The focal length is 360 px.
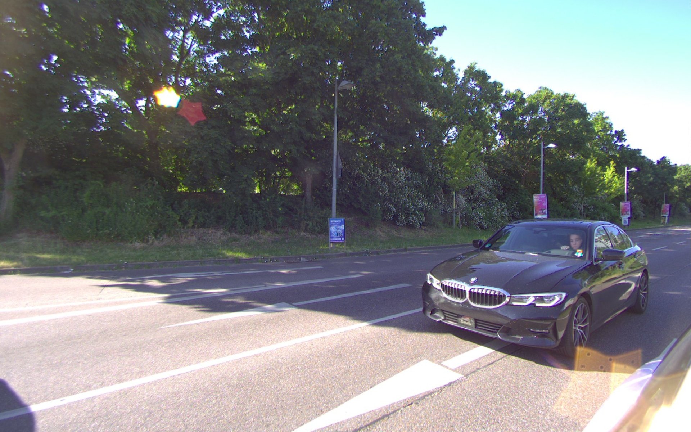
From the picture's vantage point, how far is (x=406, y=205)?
2008 centimetres

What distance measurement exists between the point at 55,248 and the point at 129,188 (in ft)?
12.8

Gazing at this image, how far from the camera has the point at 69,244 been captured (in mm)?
10970

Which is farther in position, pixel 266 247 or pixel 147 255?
pixel 266 247

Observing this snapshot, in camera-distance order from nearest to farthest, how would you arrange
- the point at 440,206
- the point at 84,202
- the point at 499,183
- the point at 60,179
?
the point at 84,202 < the point at 60,179 < the point at 440,206 < the point at 499,183

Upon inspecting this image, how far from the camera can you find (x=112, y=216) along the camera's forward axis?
1190cm

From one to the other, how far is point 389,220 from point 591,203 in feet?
107

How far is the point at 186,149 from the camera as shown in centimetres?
1251

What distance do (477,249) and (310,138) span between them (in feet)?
37.6

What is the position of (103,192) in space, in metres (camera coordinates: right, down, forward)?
(-8.38, -0.67, 12.61)

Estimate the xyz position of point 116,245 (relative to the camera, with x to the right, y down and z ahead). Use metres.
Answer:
(-7.23, 1.05, 11.48)

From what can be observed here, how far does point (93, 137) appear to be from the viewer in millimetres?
14670

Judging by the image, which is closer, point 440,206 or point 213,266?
point 213,266

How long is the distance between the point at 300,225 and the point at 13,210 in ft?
31.7

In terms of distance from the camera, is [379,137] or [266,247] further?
[379,137]

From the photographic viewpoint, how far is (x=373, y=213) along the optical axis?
18.4 m

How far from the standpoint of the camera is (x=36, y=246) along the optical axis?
10.5 metres

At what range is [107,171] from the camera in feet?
46.8

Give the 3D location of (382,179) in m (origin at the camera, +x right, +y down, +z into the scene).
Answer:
(2.49, -1.85, 21.30)

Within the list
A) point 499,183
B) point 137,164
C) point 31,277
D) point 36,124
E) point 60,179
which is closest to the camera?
point 31,277

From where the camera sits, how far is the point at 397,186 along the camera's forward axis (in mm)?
21116

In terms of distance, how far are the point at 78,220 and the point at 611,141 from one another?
56.7 metres

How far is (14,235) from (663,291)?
16789mm
